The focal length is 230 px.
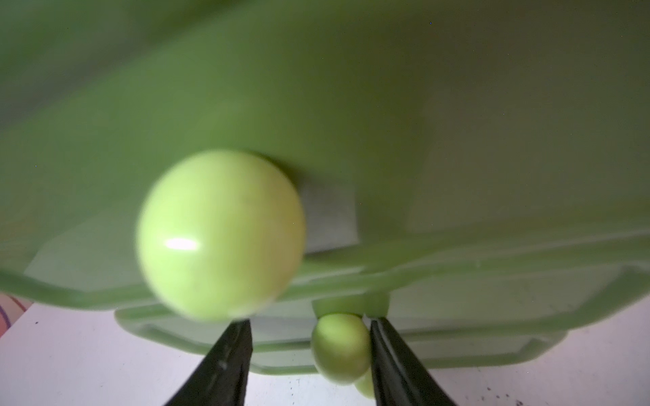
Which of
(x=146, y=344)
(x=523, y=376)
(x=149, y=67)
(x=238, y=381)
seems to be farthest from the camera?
(x=146, y=344)

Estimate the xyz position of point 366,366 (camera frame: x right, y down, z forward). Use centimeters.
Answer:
(1.9, 5.6, 8.4)

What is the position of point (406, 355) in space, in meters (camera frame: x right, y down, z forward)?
(0.029, 0.045, 0.072)

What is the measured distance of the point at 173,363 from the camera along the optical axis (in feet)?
0.757

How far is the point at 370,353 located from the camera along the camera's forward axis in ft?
0.280

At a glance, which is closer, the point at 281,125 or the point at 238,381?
the point at 281,125

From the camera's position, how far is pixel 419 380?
64mm

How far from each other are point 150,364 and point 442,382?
10.89 inches

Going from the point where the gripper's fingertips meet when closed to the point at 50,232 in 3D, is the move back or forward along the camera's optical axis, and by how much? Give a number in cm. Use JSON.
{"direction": "back", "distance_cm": 4.1}

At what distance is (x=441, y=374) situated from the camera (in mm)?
159

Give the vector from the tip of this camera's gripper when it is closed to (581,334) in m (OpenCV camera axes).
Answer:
(0.175, 0.030, 0.055)

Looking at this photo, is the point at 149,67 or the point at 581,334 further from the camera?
the point at 581,334

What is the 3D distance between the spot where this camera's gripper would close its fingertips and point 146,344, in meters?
0.267

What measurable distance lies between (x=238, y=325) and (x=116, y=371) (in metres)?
0.278

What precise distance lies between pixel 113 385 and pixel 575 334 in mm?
404

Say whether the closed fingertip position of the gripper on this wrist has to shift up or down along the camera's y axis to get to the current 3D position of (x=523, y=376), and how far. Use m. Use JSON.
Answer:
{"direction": "down", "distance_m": 0.054}

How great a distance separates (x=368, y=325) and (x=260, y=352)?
2.73 inches

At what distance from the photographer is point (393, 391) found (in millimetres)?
67

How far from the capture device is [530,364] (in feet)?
0.488

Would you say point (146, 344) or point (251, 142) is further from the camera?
point (146, 344)

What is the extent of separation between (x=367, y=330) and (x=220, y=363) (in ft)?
0.171

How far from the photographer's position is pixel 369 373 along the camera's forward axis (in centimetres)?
9.9

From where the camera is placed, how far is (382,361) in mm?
75

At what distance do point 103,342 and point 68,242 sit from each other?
0.330 meters

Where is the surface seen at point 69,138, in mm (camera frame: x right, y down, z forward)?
(-44, -11, 41)

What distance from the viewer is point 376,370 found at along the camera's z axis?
0.268 feet

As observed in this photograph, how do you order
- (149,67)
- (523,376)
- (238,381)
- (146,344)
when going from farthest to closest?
(146,344), (523,376), (238,381), (149,67)
